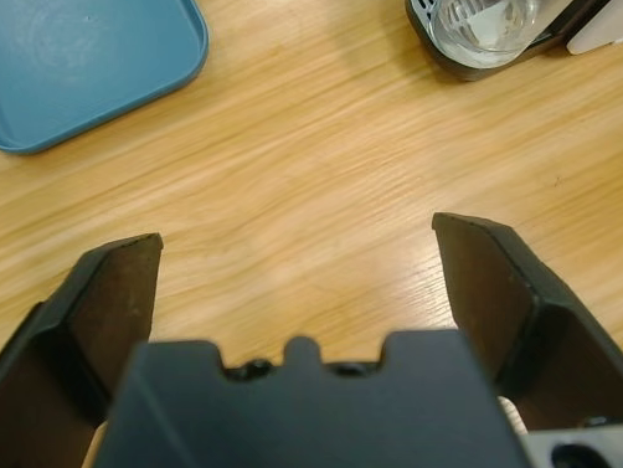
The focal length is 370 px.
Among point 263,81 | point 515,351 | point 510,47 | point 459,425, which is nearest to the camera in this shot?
point 459,425

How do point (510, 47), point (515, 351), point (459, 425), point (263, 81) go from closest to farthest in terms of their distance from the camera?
point (459, 425)
point (515, 351)
point (510, 47)
point (263, 81)

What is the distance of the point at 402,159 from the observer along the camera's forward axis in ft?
0.85

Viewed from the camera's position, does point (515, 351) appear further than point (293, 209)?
No

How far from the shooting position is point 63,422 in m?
0.07

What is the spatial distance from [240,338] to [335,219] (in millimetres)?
101

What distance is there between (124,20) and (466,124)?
0.25 meters

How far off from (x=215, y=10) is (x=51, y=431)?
0.940 ft

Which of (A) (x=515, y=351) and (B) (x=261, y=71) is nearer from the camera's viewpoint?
(A) (x=515, y=351)

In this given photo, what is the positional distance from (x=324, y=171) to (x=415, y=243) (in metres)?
0.08

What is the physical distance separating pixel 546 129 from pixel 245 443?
298mm

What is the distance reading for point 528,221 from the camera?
0.836ft

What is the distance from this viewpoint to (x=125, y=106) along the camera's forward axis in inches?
9.74

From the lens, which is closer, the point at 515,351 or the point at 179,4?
the point at 515,351

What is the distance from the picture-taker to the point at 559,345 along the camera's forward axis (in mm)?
76

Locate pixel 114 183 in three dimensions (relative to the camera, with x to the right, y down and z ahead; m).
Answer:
(-0.134, -0.035, 0.248)

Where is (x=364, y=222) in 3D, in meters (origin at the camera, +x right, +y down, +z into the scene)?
(0.035, -0.007, 0.250)

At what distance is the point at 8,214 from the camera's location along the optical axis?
241 mm

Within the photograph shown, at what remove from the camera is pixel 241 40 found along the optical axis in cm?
27.0

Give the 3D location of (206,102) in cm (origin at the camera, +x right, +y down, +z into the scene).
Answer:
(-7.3, -9.1, 26.1)

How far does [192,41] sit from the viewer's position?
0.870 ft

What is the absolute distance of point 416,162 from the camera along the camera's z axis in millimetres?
259

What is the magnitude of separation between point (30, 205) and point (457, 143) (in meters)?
0.29
